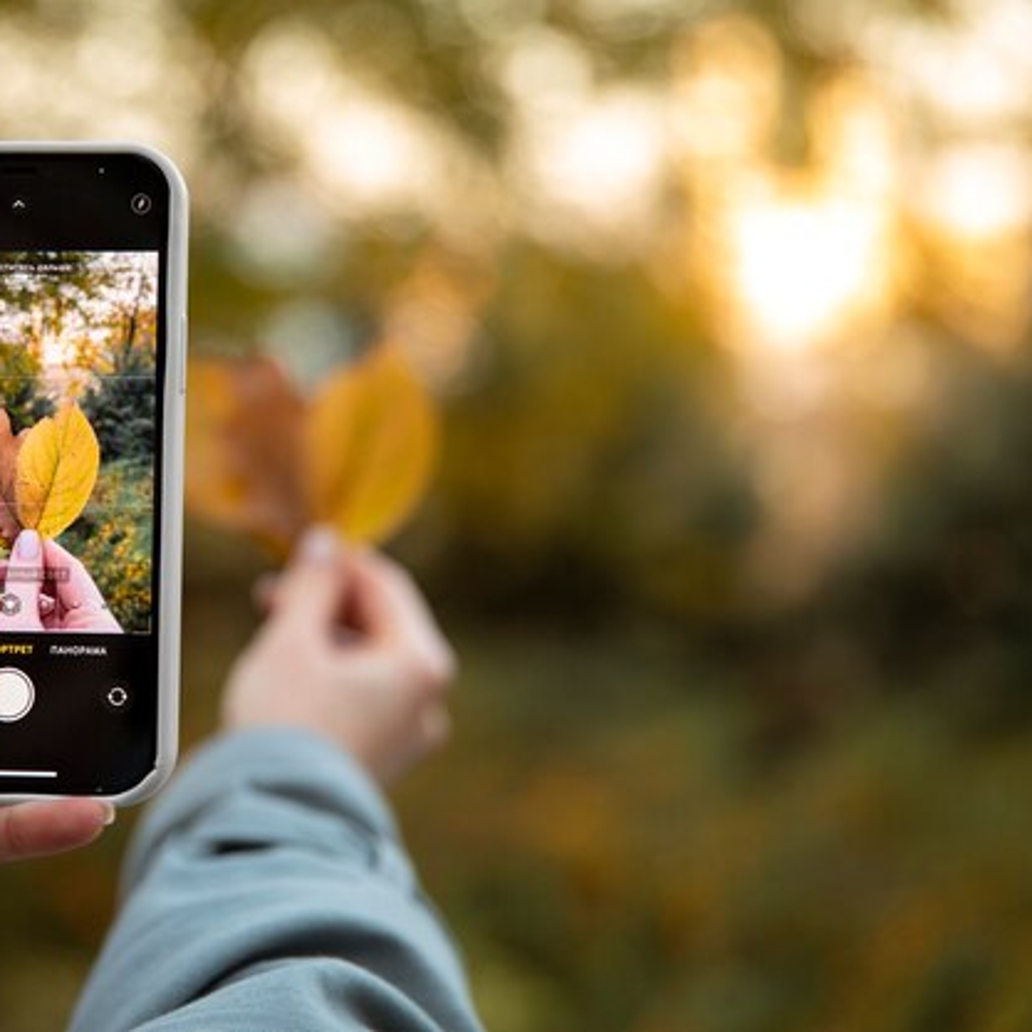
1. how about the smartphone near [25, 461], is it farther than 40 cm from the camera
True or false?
True
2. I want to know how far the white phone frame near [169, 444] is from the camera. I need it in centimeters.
Around 54.4 cm
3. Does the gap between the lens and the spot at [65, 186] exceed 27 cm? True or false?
True
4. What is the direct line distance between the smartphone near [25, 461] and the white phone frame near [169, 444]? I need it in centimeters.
Around 3.3 cm
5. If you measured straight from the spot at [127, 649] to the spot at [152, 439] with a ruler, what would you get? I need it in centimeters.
Around 4.9 cm
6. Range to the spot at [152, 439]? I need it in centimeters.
Around 54.6 cm
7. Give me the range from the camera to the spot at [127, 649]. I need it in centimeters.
Around 54.8 cm
